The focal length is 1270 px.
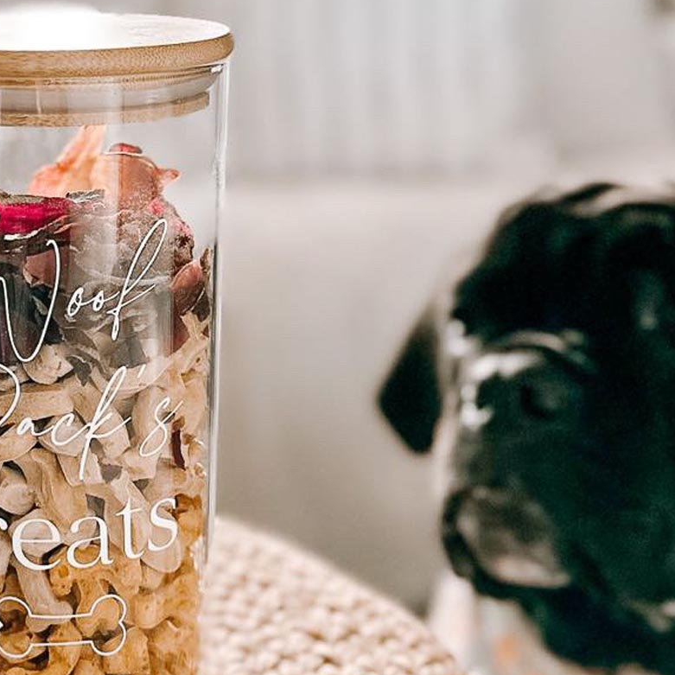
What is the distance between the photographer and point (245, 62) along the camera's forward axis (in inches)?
62.7

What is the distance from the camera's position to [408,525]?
1485 millimetres

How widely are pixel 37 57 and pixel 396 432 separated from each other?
0.73 meters

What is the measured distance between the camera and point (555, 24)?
1.74 meters

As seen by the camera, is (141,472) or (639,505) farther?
(639,505)

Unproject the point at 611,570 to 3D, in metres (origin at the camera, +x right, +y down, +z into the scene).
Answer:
(0.22, 0.19, 1.02)

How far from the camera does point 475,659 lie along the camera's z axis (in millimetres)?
1145

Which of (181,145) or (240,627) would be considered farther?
(240,627)

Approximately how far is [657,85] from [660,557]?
988 millimetres

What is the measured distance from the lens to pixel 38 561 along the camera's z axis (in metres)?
0.53

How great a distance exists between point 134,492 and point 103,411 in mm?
44

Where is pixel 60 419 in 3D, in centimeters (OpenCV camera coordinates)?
(-11, 3, 51)

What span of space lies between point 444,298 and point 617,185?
0.58 ft

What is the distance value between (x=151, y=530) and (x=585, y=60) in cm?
136

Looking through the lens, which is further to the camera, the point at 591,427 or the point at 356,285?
the point at 356,285

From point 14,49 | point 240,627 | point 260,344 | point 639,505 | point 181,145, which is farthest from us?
point 260,344

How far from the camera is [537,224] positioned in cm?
100

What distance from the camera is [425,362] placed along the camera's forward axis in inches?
44.3

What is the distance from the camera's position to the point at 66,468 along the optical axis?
1.70 ft

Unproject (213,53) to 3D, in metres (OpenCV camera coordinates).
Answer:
(-0.05, -0.11, 0.51)

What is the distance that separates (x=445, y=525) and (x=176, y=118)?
0.60 m

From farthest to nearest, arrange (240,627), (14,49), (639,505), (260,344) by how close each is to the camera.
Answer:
(260,344)
(639,505)
(240,627)
(14,49)

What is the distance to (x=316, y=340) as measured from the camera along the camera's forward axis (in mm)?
1430
